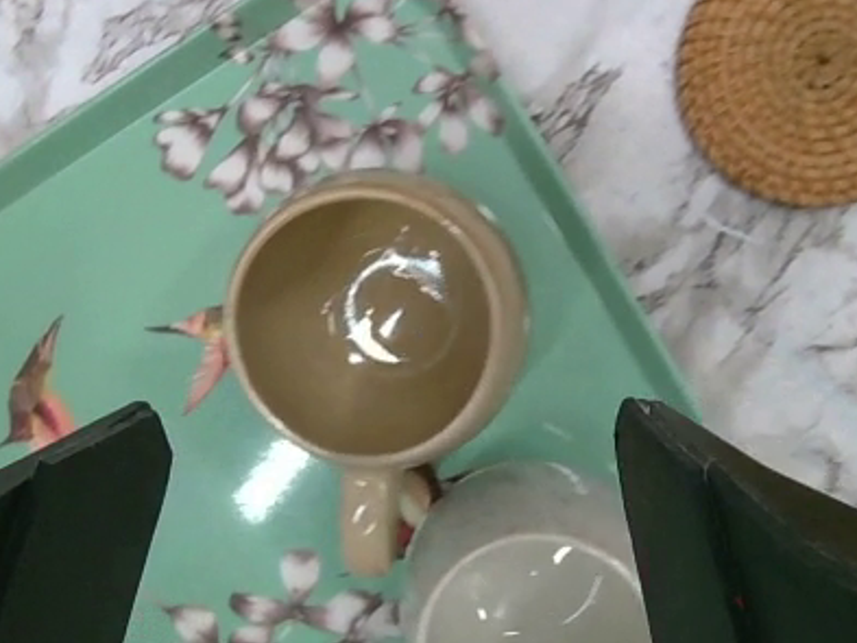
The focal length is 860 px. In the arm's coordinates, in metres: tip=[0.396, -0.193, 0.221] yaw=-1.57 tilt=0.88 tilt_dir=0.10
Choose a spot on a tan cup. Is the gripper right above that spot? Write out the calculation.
Tan cup: at (376, 319)
Where the gripper would land: (459, 363)
Gap right in the picture ≈ -0.033 m
Gap up in the picture ≈ 0.016 m
Picture right, in the arm's axes = (cos(yaw), sin(yaw)) = (cos(-1.57), sin(-1.57)) = (0.001, -1.000)
Picture up, in the arm's axes = (-sin(yaw), cos(yaw)) = (1.000, 0.001)
Move = gap right · picture right + gap up · picture up = -0.033 · (0.001, -1.000) + 0.016 · (1.000, 0.001) = (0.016, 0.033) m
New position = tip + move = (0.396, -0.193) + (0.016, 0.033) = (0.412, -0.160) m
Distance to move = √(0.016² + 0.033²) = 0.037 m
Lined up (within 0.02 m)? 0.037 ≥ 0.02, so no
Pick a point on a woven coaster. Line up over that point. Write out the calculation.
Woven coaster: at (823, 46)
Where the gripper would land: (459, 363)
Gap right in the picture ≈ 0.137 m
Gap up in the picture ≈ 0.120 m
Picture right, in the arm's axes = (cos(yaw), sin(yaw)) = (cos(-1.57), sin(-1.57)) = (0.001, -1.000)
Picture up, in the arm's axes = (-sin(yaw), cos(yaw)) = (1.000, 0.001)
Move = gap right · picture right + gap up · picture up = 0.137 · (0.001, -1.000) + 0.120 · (1.000, 0.001) = (0.120, -0.137) m
New position = tip + move = (0.396, -0.193) + (0.120, -0.137) = (0.516, -0.330) m
Distance to move = √(0.120² + (-0.137)²) = 0.182 m
Lined up before the move (within 0.02 m)? 0.182 ≥ 0.02, so no
